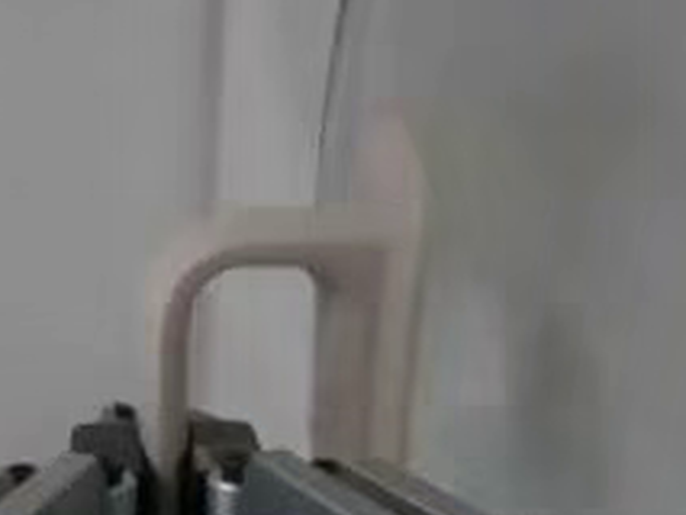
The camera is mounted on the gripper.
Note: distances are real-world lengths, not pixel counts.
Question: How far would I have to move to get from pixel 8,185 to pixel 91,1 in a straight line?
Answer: They're about 9.8 cm apart.

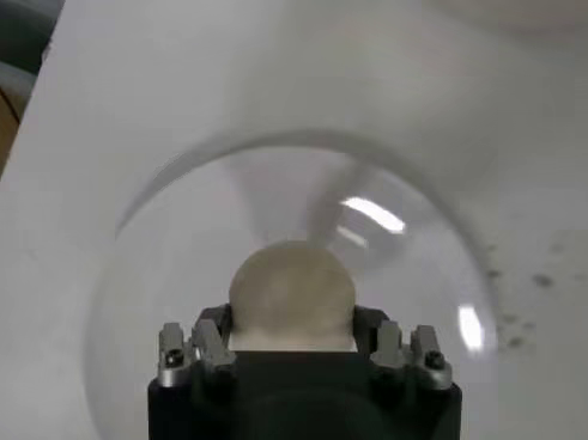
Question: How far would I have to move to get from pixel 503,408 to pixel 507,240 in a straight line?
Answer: They're about 14.4 cm apart.

